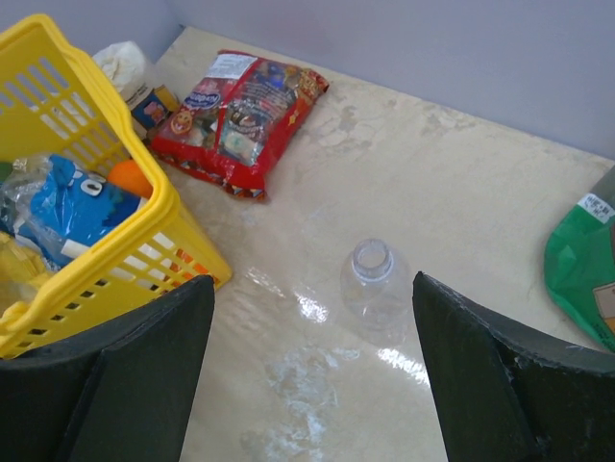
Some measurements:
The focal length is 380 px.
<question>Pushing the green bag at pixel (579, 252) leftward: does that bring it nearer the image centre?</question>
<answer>Yes.</answer>
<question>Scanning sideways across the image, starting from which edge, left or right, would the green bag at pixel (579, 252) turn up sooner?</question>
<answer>Right.</answer>
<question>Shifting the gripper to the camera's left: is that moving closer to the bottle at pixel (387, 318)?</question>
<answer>No.</answer>
